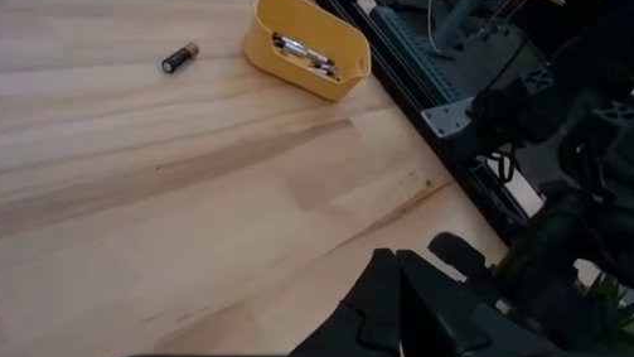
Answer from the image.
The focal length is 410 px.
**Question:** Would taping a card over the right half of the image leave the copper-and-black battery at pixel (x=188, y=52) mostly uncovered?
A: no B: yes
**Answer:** B

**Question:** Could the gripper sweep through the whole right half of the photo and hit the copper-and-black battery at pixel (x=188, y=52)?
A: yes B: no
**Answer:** B

